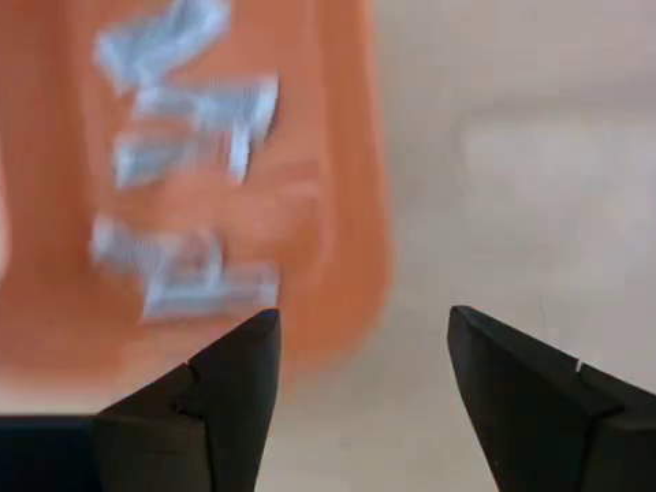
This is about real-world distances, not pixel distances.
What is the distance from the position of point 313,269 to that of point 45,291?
117 mm

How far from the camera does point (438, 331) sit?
21.1cm

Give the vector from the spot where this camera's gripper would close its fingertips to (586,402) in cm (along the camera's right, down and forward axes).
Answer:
(2.7, 0.2, -4.9)

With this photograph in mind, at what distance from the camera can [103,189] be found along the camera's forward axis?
0.672 ft

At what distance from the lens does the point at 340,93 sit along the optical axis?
0.204 meters

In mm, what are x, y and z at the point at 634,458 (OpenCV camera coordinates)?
(36, 25, 51)

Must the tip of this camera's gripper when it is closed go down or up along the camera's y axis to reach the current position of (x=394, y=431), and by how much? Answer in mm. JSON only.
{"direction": "down", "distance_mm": 70}

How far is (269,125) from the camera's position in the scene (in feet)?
0.673

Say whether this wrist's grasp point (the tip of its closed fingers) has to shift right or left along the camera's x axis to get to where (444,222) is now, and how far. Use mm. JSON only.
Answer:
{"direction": "right", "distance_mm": 46}

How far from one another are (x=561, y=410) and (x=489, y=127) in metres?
0.168

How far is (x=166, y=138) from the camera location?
0.204m

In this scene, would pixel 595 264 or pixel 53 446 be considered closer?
pixel 53 446

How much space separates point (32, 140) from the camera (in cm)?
19.2

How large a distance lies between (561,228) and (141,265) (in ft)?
0.649

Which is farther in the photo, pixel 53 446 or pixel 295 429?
pixel 295 429

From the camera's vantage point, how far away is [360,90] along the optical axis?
20.2 centimetres

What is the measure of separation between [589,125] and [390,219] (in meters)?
0.103

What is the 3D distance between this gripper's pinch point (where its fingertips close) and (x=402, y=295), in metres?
0.104

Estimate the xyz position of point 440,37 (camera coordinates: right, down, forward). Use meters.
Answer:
(0.052, -0.096, 0.204)

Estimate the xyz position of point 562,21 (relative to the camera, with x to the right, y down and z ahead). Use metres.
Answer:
(0.108, -0.104, 0.204)

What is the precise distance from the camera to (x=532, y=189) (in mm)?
208

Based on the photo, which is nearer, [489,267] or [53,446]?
[53,446]

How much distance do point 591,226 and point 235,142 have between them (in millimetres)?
171

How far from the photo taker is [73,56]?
0.202m

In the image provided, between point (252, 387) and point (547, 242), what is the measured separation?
0.178 metres
